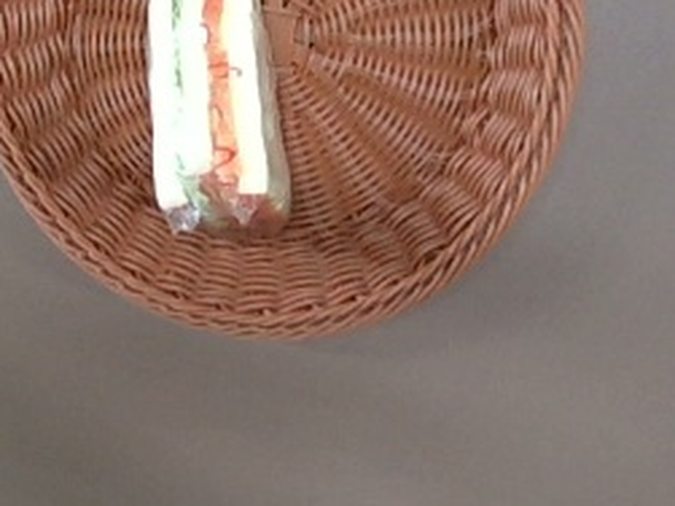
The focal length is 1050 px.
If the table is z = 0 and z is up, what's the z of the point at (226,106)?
Approx. 10.1 centimeters.
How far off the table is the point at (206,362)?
Approx. 0.0 centimeters.
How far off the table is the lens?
Approx. 56.1 centimeters.
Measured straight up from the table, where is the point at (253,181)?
Approx. 12.2 centimeters.
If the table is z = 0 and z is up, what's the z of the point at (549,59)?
Approx. 5.4 centimeters.
